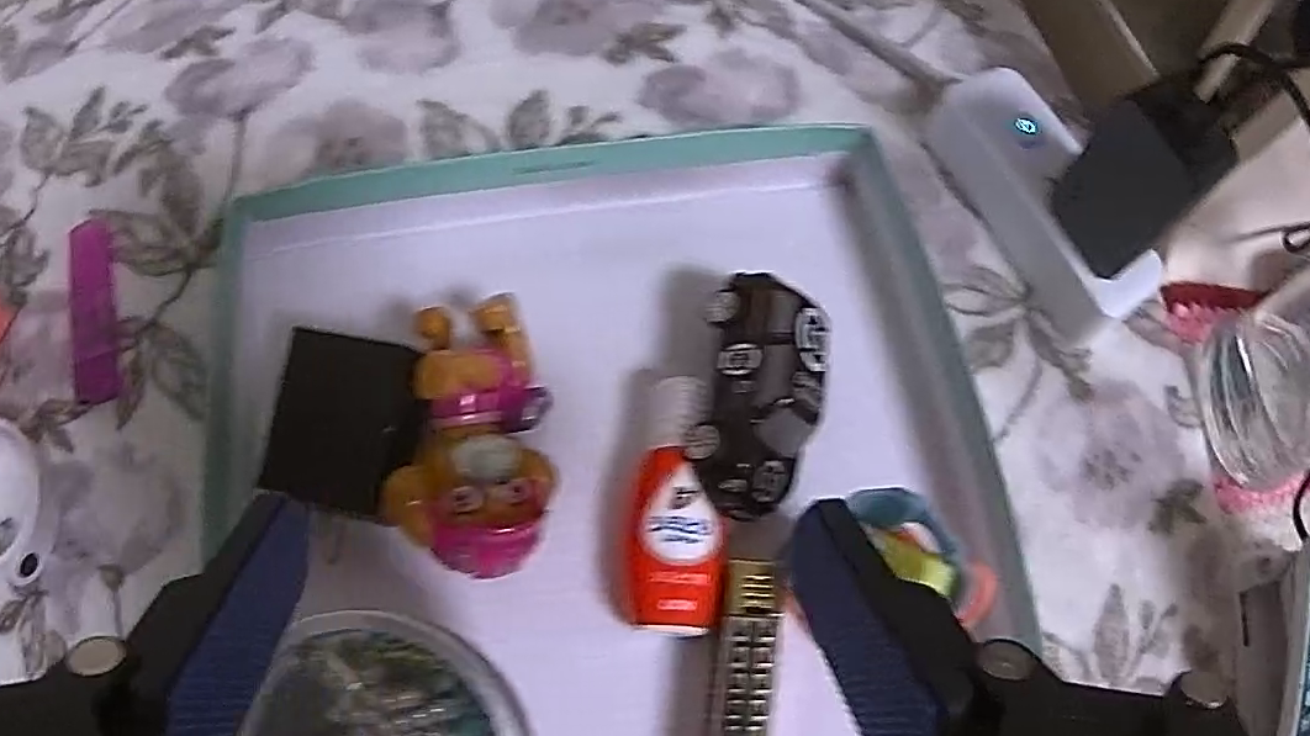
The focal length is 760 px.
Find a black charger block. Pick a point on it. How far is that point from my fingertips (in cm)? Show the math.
Where the fingertips would meet: at (549, 508), depth ≈ 12.9 cm
Black charger block: at (339, 423), depth ≈ 21.0 cm
Forward = object depth − fingertip depth = 21.0 − 12.9 = 8.1 cm
Right of the fingertips ≈ -5.9 cm
Down from the fingertips ≈ -0.1 cm
Straight-line distance = √(forward² + right² + down²) = √(8.1² + (-5.9)² + (-0.1)²) = 10.0 cm
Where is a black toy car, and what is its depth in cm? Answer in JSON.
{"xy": [762, 392], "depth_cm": 20.3}
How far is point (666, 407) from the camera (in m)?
0.220
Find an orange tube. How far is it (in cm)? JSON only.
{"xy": [670, 540], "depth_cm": 19.7}
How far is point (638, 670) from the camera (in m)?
0.199
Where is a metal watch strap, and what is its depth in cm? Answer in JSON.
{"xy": [738, 700], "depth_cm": 17.6}
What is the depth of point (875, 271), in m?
0.258
